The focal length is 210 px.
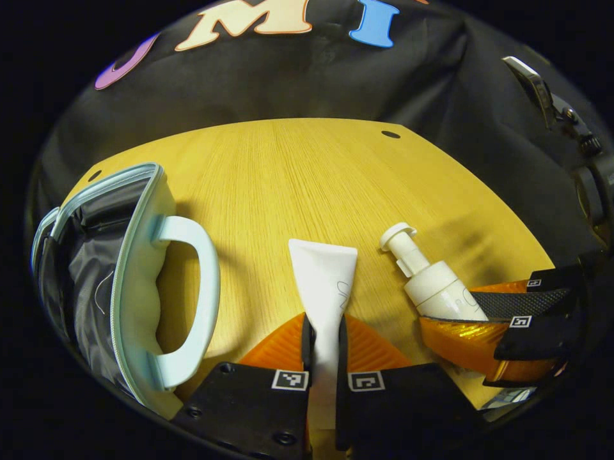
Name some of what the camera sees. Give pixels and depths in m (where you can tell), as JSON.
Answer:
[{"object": "white tube", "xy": [325, 274], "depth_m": 0.155}, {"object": "pale blue suitcase", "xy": [139, 274]}, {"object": "white pump bottle", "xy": [432, 285], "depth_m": 0.128}, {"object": "suitcase handle", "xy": [202, 300], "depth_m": 0.101}, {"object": "wooden table", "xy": [304, 172], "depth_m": 0.291}]

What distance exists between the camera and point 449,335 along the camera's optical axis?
9.1 centimetres

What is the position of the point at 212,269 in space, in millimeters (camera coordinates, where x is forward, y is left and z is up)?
(113, 58, -26)

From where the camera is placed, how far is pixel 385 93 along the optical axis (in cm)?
47.0

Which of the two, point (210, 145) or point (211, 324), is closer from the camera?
point (211, 324)

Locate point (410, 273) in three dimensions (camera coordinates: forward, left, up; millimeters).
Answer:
(148, -84, -40)

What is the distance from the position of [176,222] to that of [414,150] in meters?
0.466

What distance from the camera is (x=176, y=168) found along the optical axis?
306 mm

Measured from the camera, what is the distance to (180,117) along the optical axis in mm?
408

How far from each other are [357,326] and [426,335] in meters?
0.061

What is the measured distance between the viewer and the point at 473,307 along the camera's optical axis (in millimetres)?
103

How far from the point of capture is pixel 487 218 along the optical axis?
0.770ft

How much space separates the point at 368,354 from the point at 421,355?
83mm

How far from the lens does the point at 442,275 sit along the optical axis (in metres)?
0.129

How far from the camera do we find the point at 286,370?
0.072m

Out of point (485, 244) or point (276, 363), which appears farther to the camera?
point (485, 244)

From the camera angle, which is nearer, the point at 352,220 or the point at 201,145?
the point at 352,220

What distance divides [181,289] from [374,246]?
7.56 inches
